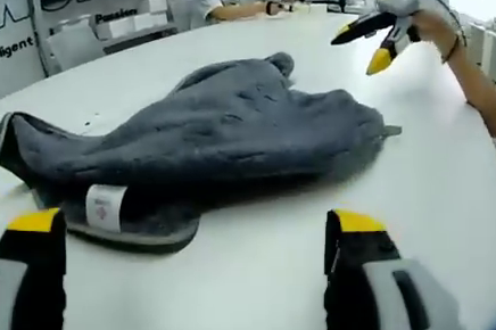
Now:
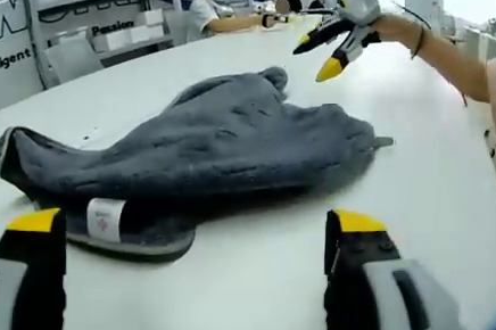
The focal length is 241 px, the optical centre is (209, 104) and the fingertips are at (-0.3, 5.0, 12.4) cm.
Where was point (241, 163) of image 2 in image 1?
[248, 148]
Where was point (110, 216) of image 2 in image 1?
[111, 204]
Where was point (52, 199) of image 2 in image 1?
[51, 187]
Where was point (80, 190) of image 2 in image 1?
[79, 176]
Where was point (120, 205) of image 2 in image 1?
[120, 192]
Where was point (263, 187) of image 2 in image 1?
[271, 174]
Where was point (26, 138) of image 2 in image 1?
[25, 123]
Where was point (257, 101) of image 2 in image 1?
[263, 86]
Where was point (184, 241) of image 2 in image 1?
[188, 231]
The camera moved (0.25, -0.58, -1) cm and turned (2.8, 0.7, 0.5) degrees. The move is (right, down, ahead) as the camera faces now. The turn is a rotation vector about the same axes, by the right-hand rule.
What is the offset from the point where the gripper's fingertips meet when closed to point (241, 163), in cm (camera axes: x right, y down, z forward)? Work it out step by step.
In image 1: (248, 148)
Lens distortion: small
Corrected for the turn = (248, 148) rotated by (-2.8, -0.7, -0.5) degrees = (246, 160)
Disparity in x = 246 - 241 = 5 px, too small to triangulate
Depth ≈ 21.3 cm
Right of the camera = (x - centre x) · depth / focal length = (241 - 209) · 21.3 / 241 = 2.8 cm
Down from the camera = (y - centre y) · depth / focal length = (163 - 104) · 21.3 / 241 = 5.2 cm
From the fingertips = (right, down, depth) - fingertips = (2.8, 5.2, 21.3) - (-0.3, 5.0, 12.4) = (3.1, 0.2, 8.9) cm
Between the fingers? no
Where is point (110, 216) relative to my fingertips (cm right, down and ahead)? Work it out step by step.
In image 1: (111, 204)
Lens distortion: too large to triangulate
Depth ≈ 16.4 cm
Right of the camera ≈ -7.8 cm
Down from the camera ≈ 8.9 cm
From the fingertips = (right, down, depth) - fingertips = (-7.8, 8.9, 16.4) - (-0.3, 5.0, 12.4) = (-7.5, 3.9, 4.0) cm
Between the fingers? no
